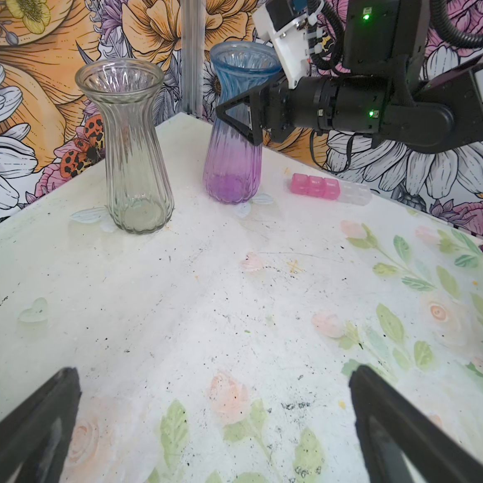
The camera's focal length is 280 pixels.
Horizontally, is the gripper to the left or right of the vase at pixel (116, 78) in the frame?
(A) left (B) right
B
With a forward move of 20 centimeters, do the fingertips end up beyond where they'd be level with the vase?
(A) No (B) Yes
A
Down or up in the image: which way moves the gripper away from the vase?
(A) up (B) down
B
